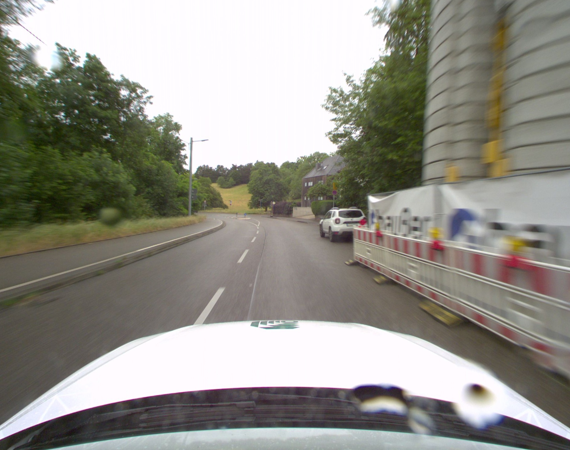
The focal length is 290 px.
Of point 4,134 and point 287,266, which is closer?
point 287,266

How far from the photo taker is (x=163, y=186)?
86.4 ft

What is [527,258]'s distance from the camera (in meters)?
3.14

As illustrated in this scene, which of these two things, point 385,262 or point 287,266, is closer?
point 385,262

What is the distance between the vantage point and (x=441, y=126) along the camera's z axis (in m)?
4.85

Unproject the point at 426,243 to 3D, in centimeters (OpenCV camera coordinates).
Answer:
(220, 29, 468)

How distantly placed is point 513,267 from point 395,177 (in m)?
11.7

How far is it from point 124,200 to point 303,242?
12.5 metres

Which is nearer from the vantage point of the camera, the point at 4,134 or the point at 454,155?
the point at 454,155

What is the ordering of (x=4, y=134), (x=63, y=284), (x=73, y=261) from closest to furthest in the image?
(x=63, y=284), (x=73, y=261), (x=4, y=134)

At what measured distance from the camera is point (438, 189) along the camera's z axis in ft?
14.7

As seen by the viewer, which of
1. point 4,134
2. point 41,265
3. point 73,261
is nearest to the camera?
point 41,265

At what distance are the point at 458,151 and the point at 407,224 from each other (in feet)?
4.82

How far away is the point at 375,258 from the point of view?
700 centimetres

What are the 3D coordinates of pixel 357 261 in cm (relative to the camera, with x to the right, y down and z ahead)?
(201, 99, 839)

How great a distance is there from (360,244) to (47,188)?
42.7 feet

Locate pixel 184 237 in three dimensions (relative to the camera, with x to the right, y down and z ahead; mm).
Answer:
(-5396, 655, 15376)

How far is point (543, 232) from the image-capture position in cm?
296

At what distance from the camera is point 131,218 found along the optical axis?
18485mm

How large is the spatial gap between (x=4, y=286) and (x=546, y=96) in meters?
9.00

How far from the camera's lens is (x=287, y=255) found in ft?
32.5

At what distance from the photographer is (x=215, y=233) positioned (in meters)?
20.3

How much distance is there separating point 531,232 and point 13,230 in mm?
12703
